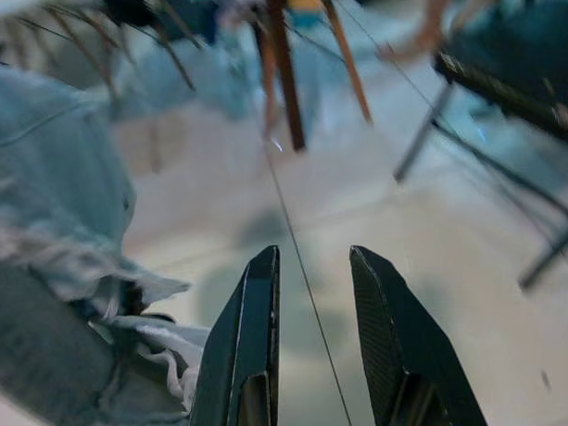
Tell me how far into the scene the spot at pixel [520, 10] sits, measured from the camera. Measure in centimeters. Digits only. 81.8
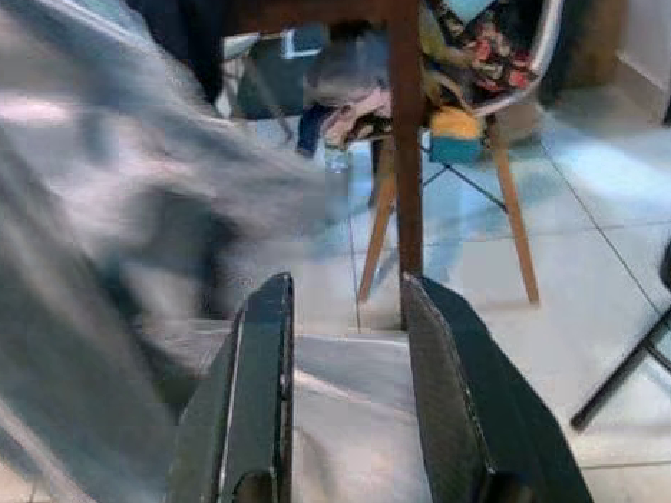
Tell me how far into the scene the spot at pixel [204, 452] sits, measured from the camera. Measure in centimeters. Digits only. 7.3
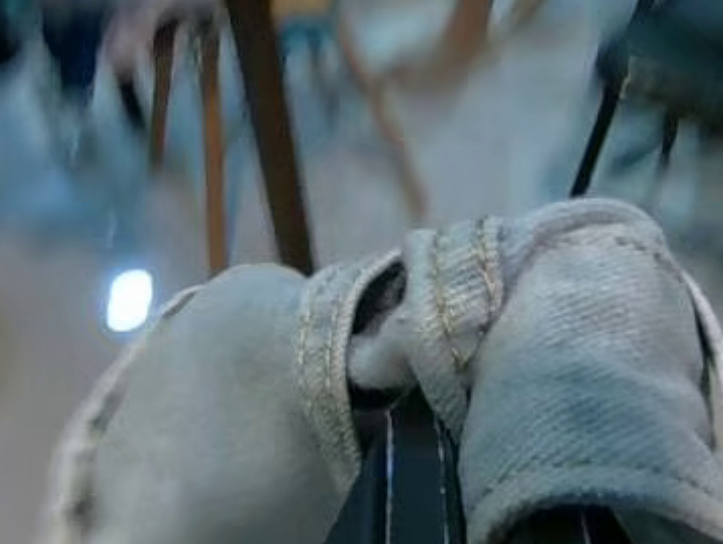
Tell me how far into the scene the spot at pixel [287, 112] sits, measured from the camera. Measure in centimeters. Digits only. 103.5
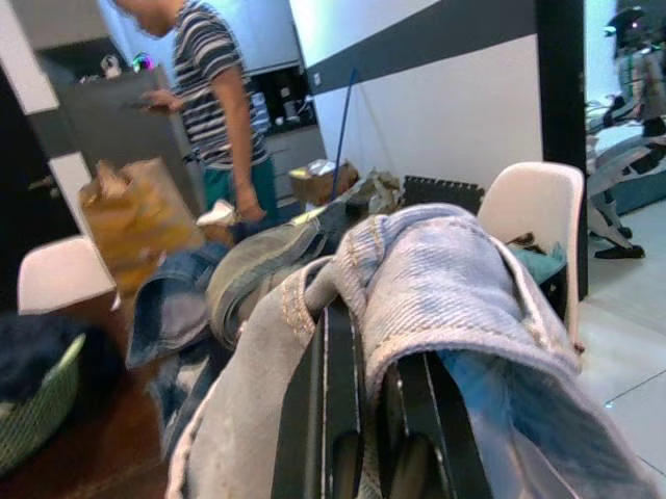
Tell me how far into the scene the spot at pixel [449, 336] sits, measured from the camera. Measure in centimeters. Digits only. 7.6
